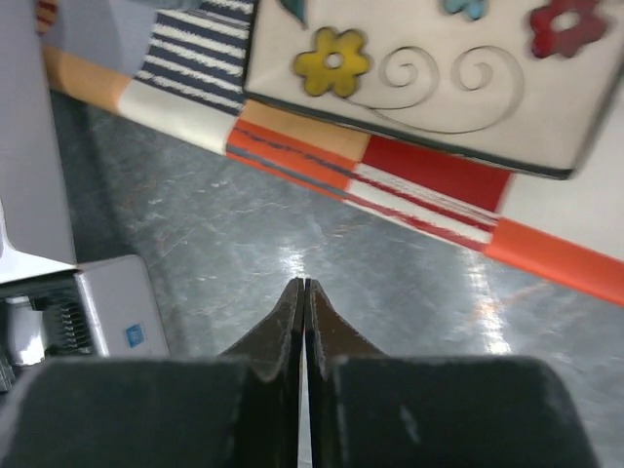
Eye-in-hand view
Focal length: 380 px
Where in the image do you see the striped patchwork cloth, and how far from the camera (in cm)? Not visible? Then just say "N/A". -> (390, 175), 24.6 cm
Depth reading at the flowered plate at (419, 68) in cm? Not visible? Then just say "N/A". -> 22.8
